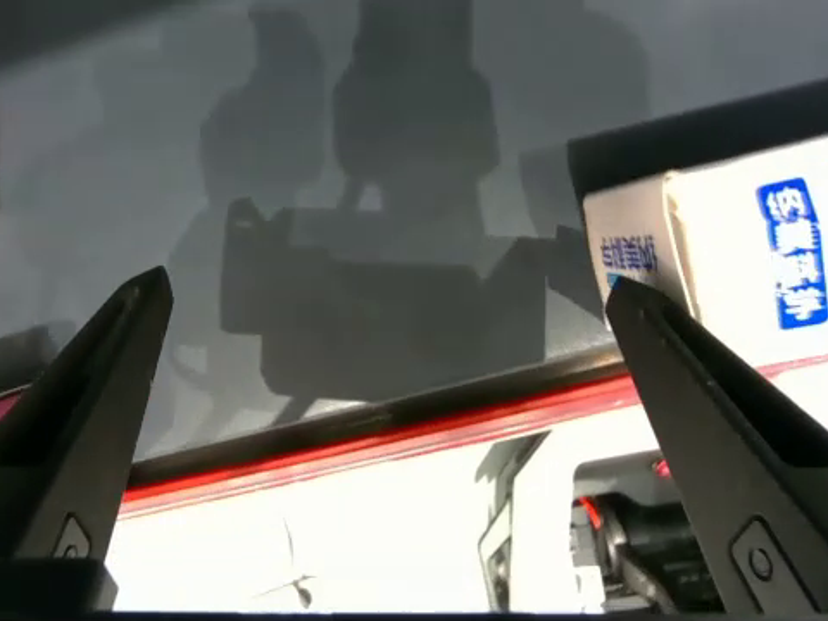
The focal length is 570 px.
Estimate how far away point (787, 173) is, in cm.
10.4
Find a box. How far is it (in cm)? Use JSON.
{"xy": [759, 233], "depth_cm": 10.7}
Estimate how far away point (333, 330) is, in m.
0.18
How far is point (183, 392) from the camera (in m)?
0.19
